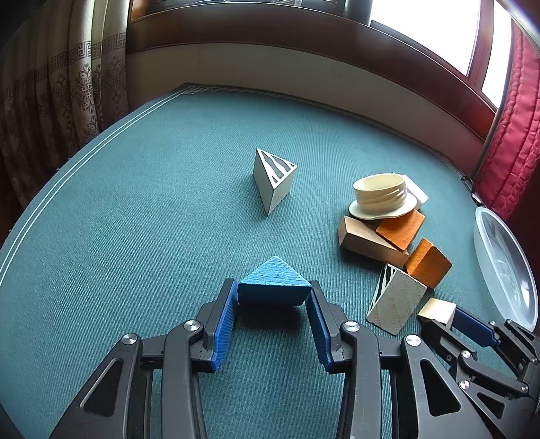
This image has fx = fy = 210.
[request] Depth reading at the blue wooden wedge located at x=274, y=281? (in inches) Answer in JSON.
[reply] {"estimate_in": 4.1}
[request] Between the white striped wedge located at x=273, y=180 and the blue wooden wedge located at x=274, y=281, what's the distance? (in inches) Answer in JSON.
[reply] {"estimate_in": 3.1}
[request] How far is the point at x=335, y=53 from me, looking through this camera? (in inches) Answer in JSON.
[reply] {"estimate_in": 13.6}
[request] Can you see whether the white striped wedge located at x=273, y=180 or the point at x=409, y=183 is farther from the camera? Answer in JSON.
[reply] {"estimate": "point at x=409, y=183"}
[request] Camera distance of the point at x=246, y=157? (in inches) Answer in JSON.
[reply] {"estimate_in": 8.9}
